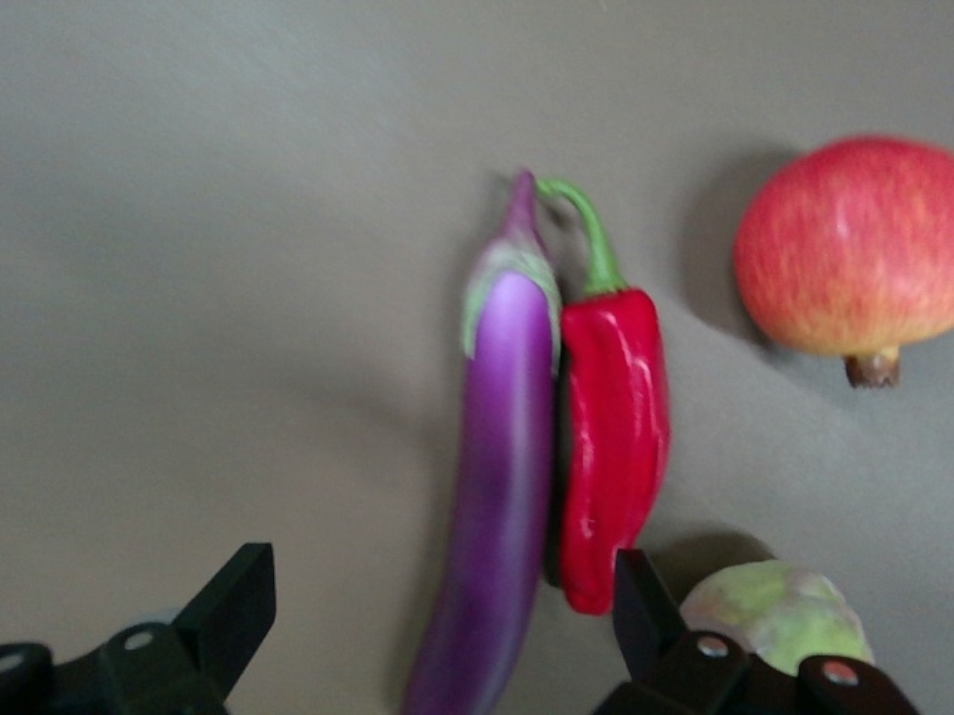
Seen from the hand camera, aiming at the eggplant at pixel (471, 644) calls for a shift down.
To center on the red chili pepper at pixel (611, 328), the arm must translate right.
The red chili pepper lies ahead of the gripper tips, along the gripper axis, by 5.1 centimetres.
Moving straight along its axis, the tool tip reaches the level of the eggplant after 5.9 centimetres.
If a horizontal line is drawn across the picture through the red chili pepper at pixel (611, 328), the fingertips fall below it.
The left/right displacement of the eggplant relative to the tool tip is 0.6 centimetres right.
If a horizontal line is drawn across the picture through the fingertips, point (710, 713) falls below it.
